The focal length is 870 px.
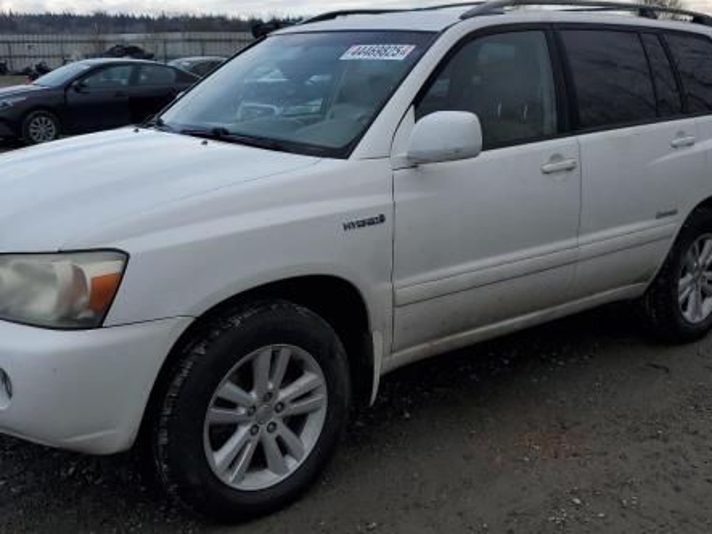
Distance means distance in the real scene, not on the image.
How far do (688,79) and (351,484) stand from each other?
113 inches

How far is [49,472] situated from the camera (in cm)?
338

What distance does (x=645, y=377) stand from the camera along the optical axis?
4.46 meters

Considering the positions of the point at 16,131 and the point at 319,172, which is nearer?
the point at 319,172

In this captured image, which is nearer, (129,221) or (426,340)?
(129,221)

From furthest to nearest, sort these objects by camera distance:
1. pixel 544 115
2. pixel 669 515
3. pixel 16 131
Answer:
pixel 16 131 → pixel 544 115 → pixel 669 515

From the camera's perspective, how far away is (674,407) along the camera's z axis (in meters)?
4.11

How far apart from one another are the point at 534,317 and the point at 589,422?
519 millimetres

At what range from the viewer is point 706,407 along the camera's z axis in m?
4.12

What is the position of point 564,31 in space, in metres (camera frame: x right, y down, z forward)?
(0.97, -1.10, 4.06)

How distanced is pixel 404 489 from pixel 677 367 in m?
2.00

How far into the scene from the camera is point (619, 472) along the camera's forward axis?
3.48 m

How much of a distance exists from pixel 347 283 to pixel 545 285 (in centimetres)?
113

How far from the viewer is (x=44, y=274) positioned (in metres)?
2.64

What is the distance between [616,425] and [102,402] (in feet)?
7.63

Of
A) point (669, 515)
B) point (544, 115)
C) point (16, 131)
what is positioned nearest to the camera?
point (669, 515)

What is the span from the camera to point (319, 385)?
10.3ft

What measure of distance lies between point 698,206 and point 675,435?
4.63ft

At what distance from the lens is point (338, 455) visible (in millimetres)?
3571

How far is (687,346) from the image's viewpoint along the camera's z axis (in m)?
4.90

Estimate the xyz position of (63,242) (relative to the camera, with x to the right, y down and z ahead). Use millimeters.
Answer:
(-896, -76, 2647)

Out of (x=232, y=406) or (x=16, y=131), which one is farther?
(x=16, y=131)

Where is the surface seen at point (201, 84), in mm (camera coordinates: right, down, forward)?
(-785, -928, 4400)
